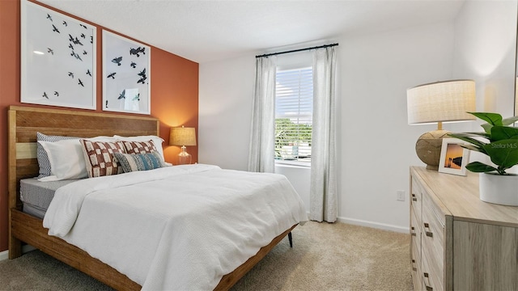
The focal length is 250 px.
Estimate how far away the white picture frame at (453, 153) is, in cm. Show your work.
Edges: (457, 139), (452, 174)
True size ≈ 21.9 cm
Apparent size = √((457 - 452)² + (174 - 139)²) = 35 px
Depth = focal length × true size / apparent size = 250 × 21.9 / 35 = 156.4 cm
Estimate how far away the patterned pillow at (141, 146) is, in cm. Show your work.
Edges: (124, 147), (155, 146)
True size ≈ 35.0 cm
Apparent size = √((155 - 124)² + (147 - 146)²) = 31 px
Depth = focal length × true size / apparent size = 250 × 35.0 / 31 = 282.3 cm
